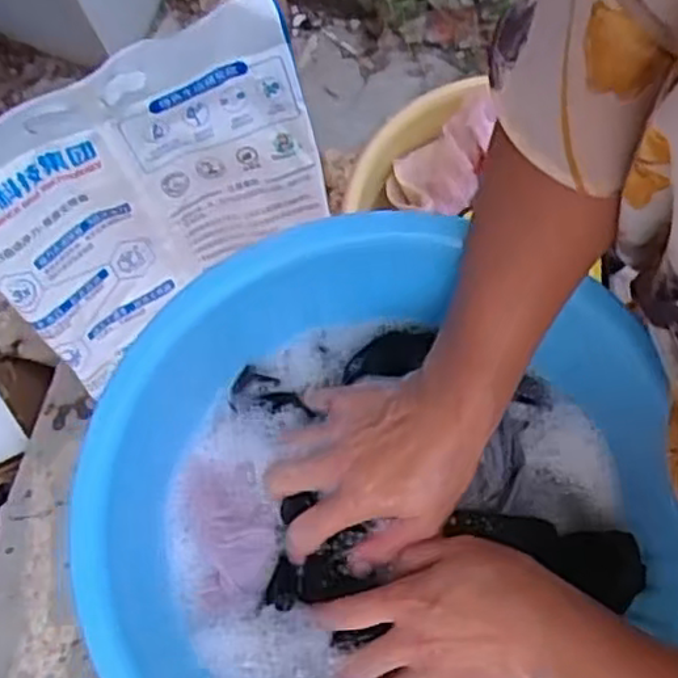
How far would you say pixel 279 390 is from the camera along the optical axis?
568 millimetres

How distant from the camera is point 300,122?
2.769 feet

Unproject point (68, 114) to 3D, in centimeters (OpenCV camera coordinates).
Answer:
(-22.1, -18.0, 73.8)

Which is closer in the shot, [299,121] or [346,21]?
[299,121]

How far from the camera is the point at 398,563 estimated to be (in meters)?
0.510

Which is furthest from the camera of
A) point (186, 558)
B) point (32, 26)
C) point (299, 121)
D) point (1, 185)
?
point (32, 26)

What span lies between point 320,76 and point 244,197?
982 millimetres

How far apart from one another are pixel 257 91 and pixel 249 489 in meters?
0.415

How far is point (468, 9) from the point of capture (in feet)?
5.945

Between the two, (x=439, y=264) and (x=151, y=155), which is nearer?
(x=439, y=264)

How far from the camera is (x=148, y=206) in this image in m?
0.847

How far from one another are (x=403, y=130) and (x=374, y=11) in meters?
0.827

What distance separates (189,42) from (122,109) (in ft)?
0.267

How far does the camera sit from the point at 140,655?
467 millimetres

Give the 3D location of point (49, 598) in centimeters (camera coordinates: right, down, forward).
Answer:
(-35.0, 31.7, 100.3)

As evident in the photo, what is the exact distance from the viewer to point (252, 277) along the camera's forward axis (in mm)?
491

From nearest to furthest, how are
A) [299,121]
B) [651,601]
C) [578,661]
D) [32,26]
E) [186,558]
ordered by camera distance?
[578,661] < [651,601] < [186,558] < [299,121] < [32,26]

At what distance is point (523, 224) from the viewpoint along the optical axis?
1.331 feet

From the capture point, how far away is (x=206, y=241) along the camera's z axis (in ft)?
2.945

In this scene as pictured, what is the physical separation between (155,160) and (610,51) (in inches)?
22.15

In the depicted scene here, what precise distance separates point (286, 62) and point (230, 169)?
0.117 m

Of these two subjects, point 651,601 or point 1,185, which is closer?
point 651,601

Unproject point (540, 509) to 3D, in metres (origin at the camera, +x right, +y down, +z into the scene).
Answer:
(0.133, 0.113, 0.532)
